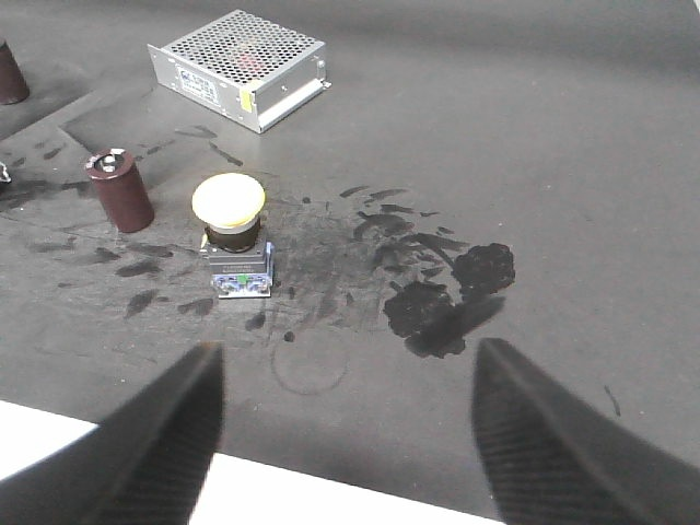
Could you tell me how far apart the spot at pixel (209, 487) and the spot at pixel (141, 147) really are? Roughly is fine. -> 0.29 m or so.
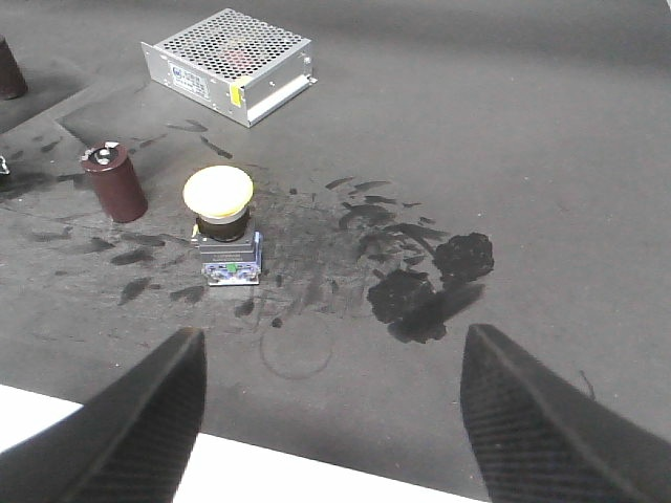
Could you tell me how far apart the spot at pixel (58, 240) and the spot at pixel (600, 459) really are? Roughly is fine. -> 0.38 m or so.
